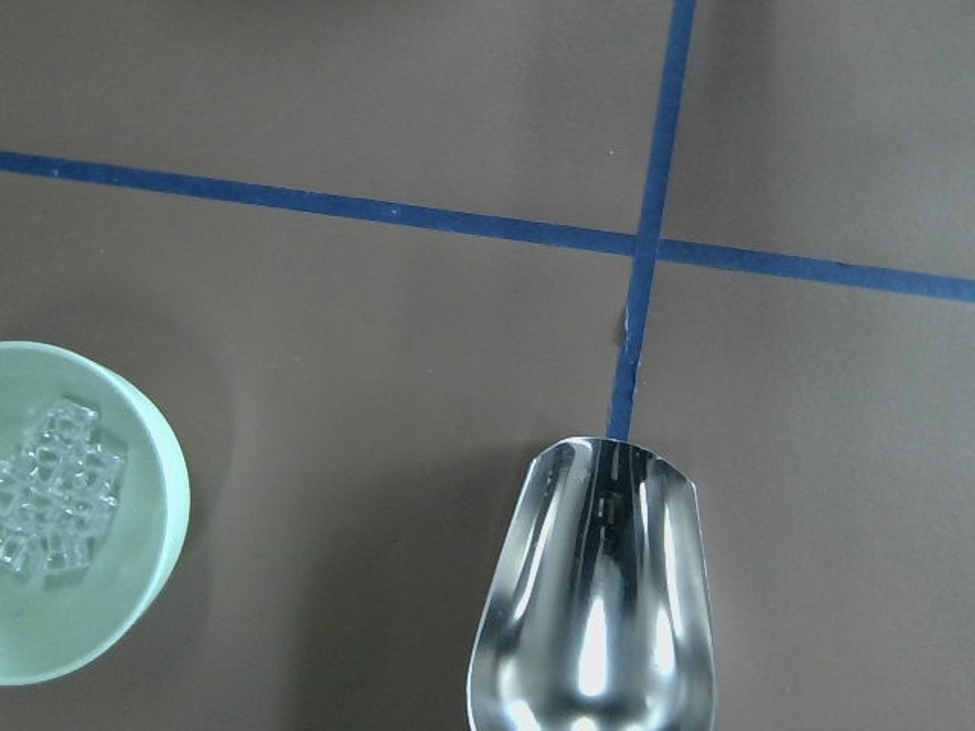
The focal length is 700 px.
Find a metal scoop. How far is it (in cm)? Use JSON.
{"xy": [594, 632], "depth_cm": 29.1}
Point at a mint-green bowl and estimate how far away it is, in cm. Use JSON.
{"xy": [58, 625], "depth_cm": 31.4}
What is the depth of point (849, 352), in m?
0.32
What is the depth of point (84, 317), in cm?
34.3
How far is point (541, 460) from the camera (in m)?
0.31
